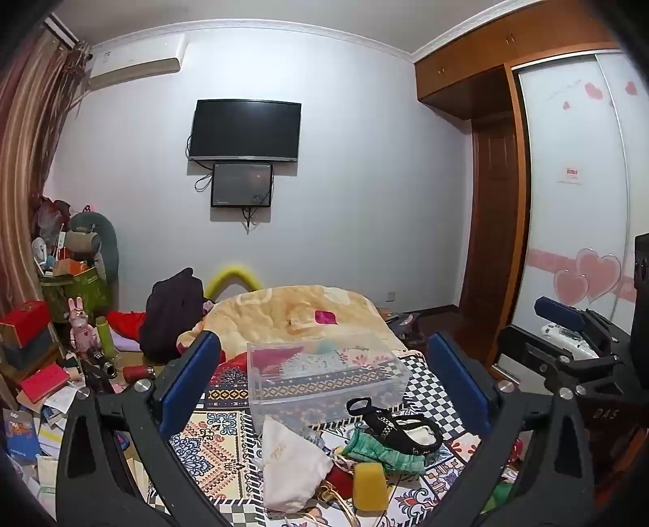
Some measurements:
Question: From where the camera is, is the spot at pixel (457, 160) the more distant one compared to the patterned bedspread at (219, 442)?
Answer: Yes.

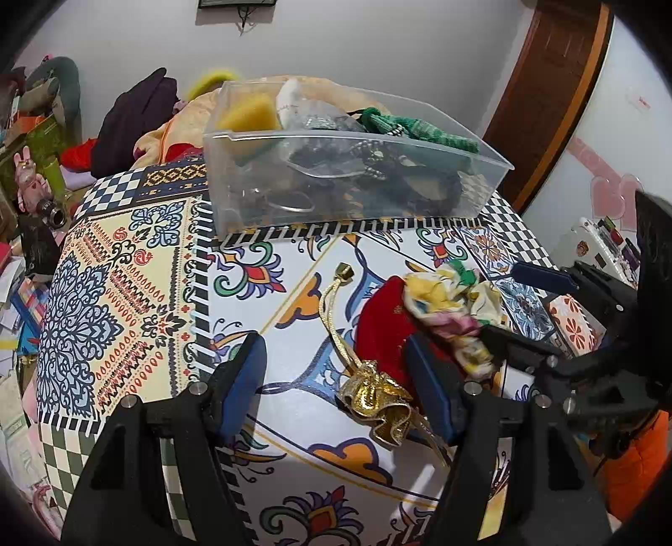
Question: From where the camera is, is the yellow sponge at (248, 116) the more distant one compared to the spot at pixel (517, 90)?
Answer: No.

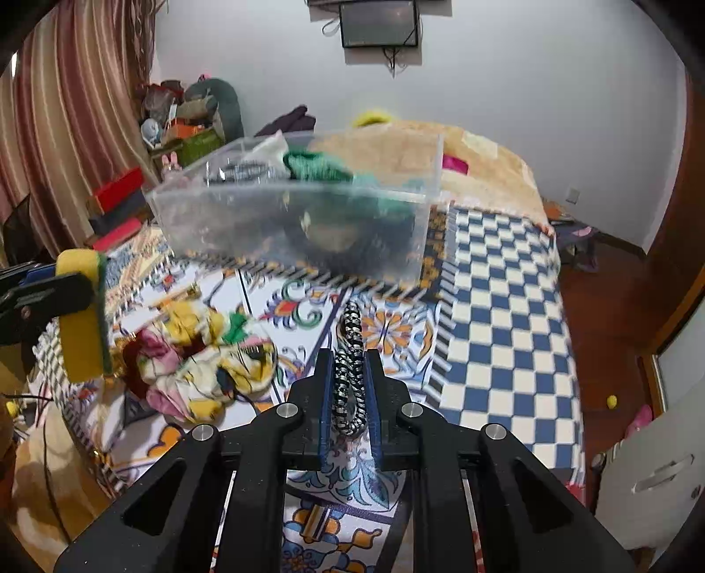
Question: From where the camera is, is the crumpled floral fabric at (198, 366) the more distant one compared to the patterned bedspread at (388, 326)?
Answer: No.

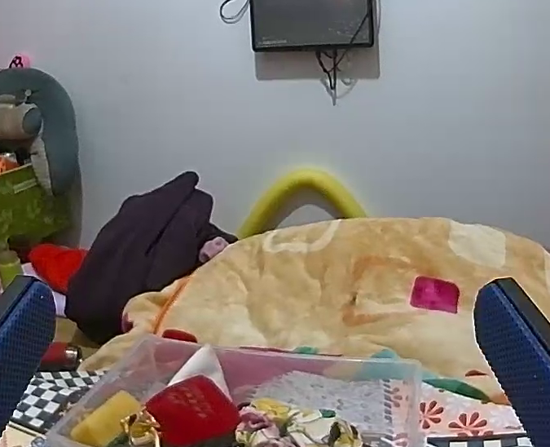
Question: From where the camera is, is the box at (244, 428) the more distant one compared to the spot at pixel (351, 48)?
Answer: No.

